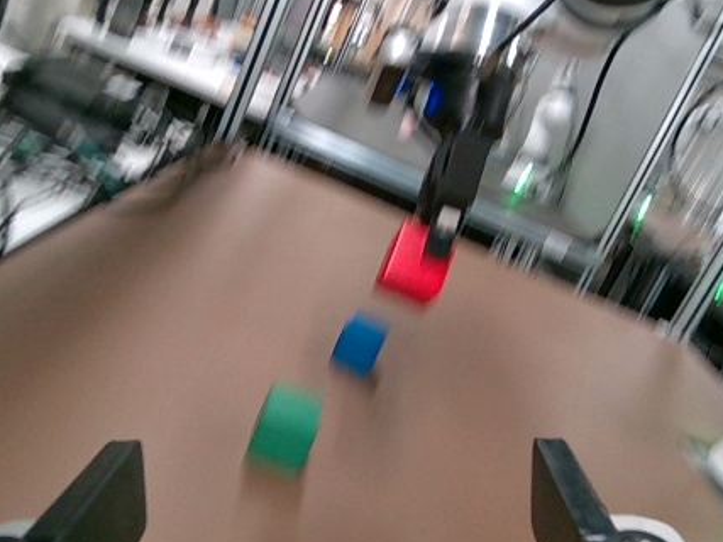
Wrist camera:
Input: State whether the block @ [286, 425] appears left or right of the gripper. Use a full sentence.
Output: With the gripper as reference, the block @ [286, 425] sits to the left.
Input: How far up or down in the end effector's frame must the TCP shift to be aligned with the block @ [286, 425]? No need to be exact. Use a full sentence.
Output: The up/down offset of the block @ [286, 425] from the tool axis, in the end effector's frame, is 169 mm down.
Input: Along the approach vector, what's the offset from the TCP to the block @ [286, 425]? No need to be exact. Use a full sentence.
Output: The forward offset of the block @ [286, 425] from the gripper's fingertips along the gripper's axis is 403 mm.
